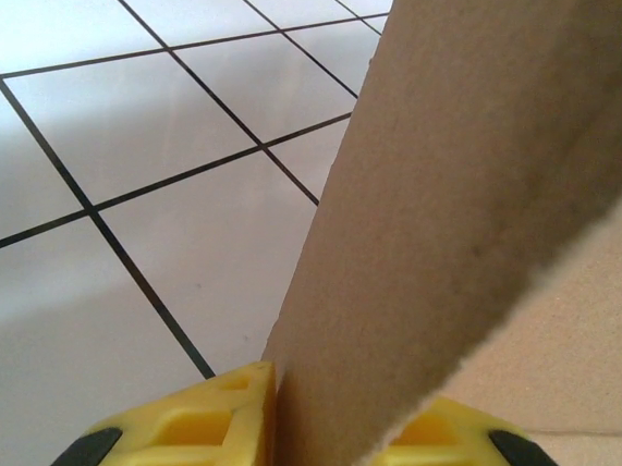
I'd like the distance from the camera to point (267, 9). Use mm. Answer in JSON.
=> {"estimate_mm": 352}
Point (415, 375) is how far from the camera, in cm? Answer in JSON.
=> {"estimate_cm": 5.1}
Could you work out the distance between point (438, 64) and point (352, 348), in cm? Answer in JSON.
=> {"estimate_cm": 4.4}
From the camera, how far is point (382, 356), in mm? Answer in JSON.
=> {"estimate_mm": 58}
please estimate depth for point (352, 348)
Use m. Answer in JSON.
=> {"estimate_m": 0.067}
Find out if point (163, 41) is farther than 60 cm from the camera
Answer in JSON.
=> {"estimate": false}
